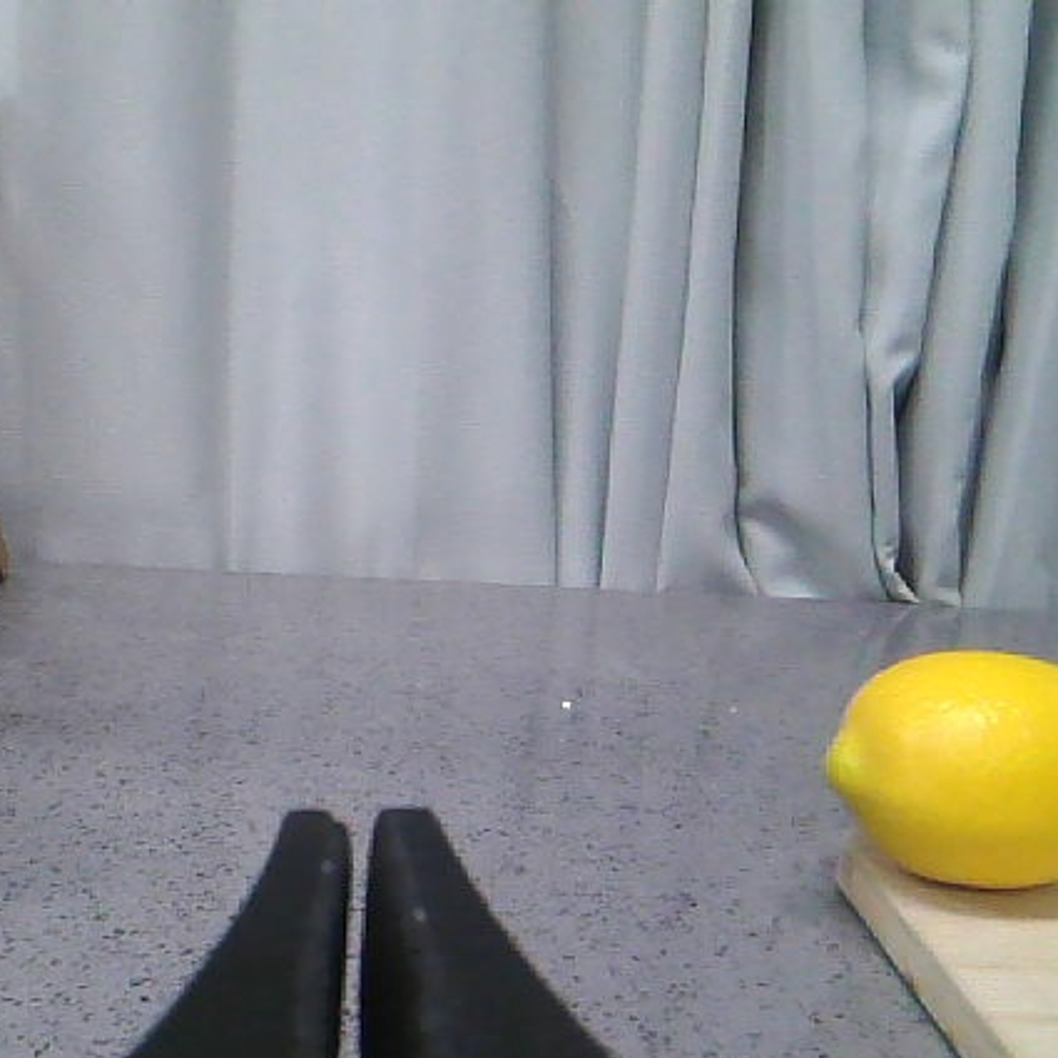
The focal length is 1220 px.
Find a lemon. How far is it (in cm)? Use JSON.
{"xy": [994, 770], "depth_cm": 31.7}
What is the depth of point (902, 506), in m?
0.702
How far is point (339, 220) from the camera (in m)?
0.690
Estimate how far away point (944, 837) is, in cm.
32.3
